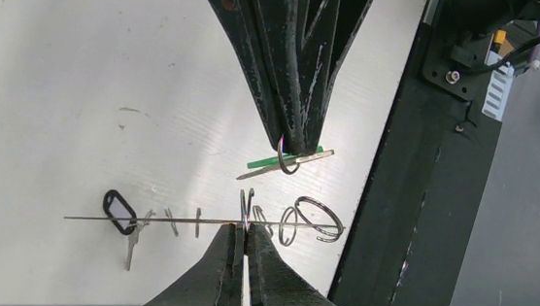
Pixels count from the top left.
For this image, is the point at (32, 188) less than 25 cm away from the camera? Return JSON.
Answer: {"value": false}
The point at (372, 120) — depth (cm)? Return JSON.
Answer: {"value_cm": 43.2}
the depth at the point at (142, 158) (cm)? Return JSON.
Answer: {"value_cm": 36.2}
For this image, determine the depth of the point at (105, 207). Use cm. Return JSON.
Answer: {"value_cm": 34.8}
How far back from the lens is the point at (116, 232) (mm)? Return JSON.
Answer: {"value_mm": 349}
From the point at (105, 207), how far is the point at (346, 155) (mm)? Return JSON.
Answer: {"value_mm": 229}
